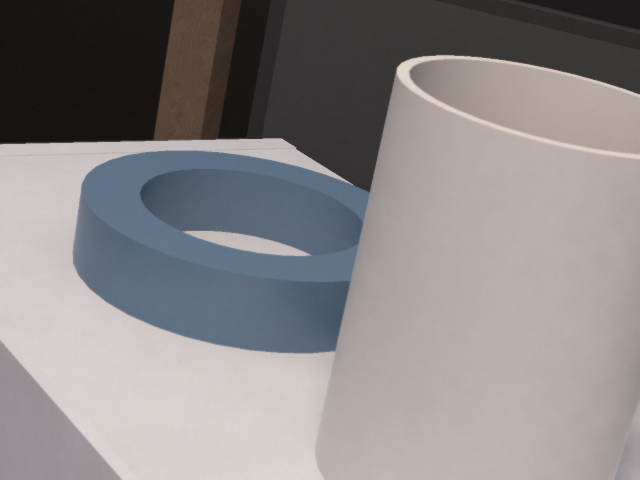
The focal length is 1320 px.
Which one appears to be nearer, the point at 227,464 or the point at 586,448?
the point at 586,448

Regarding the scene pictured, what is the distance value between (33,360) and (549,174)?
160mm

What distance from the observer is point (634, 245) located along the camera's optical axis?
29.2 centimetres

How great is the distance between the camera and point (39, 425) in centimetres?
35.6

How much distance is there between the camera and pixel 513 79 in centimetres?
35.0

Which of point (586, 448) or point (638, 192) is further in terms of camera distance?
point (586, 448)

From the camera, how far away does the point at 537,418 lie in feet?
0.994

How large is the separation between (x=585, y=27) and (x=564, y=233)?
427mm

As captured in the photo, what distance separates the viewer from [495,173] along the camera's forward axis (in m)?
0.285

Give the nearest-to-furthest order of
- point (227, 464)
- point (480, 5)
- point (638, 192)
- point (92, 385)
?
1. point (638, 192)
2. point (227, 464)
3. point (92, 385)
4. point (480, 5)

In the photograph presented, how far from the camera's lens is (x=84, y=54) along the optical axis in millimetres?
3322

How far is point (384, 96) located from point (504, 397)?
445mm

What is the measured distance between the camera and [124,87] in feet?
10.966

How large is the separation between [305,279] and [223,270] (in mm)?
25

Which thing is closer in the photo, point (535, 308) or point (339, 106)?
point (535, 308)

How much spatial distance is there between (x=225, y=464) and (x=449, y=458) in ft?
0.199

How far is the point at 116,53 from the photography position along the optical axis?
10.873ft

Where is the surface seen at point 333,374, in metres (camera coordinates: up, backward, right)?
(-0.034, -0.338, 0.003)

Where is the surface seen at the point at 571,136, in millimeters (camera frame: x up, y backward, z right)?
(28, -353, 67)

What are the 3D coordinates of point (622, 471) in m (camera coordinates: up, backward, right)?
(-0.065, -0.372, 0.085)

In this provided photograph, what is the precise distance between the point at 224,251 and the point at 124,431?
8.0cm

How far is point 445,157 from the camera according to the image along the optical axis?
11.48 inches

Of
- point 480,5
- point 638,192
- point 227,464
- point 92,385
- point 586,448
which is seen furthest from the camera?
point 480,5
